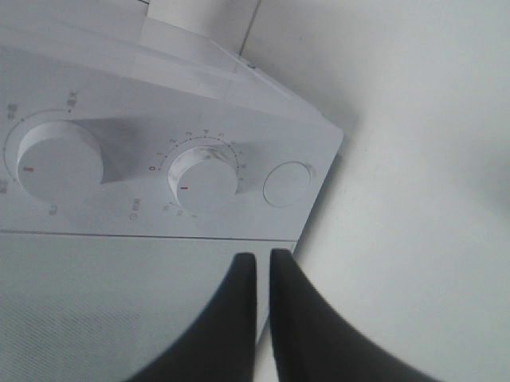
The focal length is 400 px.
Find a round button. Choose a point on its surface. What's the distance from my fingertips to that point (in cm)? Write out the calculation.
Where the fingertips would meet: at (256, 280), depth ≈ 12.0 cm
Round button: at (288, 182), depth ≈ 26.0 cm
Ahead = object depth − fingertip depth = 26.0 − 12.0 = 14.0 cm
Right of the fingertips ≈ 2.1 cm
Down from the fingertips ≈ -2.7 cm
Distance = √(ahead² + right² + down²) = √(14.0² + 2.1² + (-2.7)²) = 14.4 cm
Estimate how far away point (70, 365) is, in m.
0.263
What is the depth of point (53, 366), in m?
0.258
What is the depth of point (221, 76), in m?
0.292
